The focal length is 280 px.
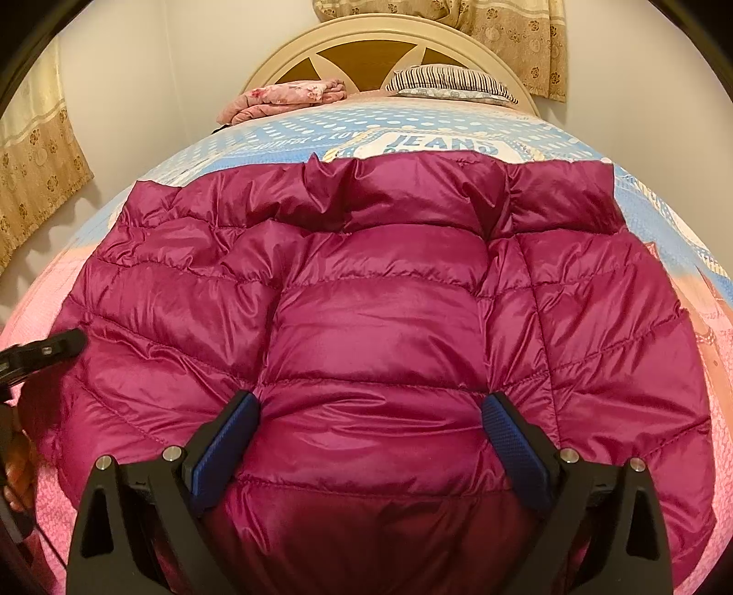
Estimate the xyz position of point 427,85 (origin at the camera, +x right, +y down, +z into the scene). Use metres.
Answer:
(0.274, -1.066, 0.964)

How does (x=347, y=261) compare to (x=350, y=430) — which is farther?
(x=347, y=261)

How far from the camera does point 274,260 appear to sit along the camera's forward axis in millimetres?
142

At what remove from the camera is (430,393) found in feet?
0.322

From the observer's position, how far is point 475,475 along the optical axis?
78mm

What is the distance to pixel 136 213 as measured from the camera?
18.0 cm

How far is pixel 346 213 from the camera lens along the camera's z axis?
0.158 m

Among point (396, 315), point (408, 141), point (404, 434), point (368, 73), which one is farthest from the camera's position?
point (368, 73)

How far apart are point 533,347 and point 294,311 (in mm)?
108

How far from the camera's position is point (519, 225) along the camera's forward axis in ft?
0.483

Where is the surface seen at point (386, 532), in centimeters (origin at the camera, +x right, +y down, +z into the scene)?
(0.5, 6.6, 6.7)

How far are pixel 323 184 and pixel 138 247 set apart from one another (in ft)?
0.494

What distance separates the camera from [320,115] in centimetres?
70.2

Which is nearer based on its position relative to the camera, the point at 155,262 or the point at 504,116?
the point at 155,262

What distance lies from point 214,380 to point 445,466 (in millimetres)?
98

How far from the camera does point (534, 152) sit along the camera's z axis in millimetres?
340

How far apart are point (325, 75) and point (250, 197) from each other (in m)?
1.690

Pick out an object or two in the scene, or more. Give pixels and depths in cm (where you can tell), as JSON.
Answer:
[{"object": "bed", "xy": [716, 359]}, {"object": "headboard", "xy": [388, 32]}, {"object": "jacket", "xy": [375, 329], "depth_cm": 11.4}]
